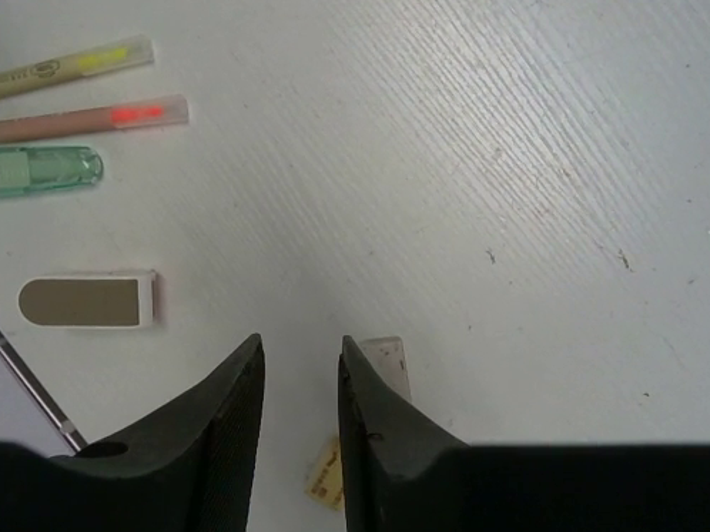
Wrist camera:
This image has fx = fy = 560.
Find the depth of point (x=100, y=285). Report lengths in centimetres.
26.8
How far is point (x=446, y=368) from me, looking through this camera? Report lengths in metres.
0.286
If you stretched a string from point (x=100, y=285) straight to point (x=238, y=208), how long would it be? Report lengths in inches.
3.1
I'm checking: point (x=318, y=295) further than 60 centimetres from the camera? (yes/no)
No
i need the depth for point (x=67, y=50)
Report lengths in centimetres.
28.9
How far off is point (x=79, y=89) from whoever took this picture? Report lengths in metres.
0.291
